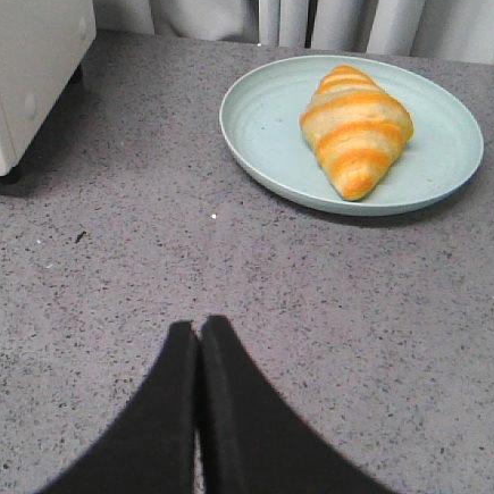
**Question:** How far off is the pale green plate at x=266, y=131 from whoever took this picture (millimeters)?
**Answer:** 470 mm

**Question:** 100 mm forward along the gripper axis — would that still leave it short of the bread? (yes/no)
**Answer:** yes

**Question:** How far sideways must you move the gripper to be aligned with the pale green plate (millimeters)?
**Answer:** 59 mm right

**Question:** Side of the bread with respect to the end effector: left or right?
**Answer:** right

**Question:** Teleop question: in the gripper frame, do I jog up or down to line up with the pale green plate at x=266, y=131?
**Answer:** down

